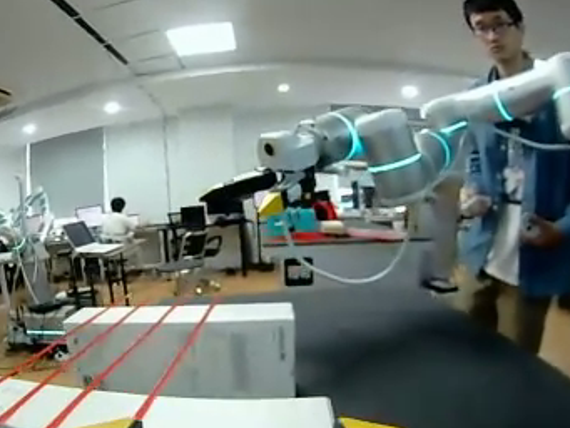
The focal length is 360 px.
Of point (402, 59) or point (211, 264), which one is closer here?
point (402, 59)

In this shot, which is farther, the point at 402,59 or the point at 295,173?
the point at 402,59

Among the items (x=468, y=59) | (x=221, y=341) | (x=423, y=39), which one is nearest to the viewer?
(x=221, y=341)

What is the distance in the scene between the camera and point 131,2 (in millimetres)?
2184

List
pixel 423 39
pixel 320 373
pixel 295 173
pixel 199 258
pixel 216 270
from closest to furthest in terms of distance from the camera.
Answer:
1. pixel 320 373
2. pixel 295 173
3. pixel 199 258
4. pixel 423 39
5. pixel 216 270

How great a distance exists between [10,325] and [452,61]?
5.47 metres

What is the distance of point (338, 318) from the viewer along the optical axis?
670 mm

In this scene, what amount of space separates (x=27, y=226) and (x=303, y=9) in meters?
3.02

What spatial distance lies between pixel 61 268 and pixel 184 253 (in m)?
3.58

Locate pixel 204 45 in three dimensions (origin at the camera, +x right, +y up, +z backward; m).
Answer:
(-0.738, 1.709, -3.201)

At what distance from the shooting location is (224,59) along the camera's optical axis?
3682mm

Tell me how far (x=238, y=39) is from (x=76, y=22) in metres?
1.56

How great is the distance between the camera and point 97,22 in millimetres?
2315

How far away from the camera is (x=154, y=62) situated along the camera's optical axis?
342.6 cm

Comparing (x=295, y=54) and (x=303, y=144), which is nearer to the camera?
(x=303, y=144)

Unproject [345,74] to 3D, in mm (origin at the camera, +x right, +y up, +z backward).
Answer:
(781, 1769, -4185)

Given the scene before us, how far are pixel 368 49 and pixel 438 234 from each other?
2.28 metres

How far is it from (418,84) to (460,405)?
16.025 ft

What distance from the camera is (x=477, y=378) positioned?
1.285ft

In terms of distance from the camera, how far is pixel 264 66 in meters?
3.82

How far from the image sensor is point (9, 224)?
2.10 metres

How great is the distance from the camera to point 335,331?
1.976ft

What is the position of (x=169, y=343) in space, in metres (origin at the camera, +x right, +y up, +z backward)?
(-0.127, -0.142, -0.358)
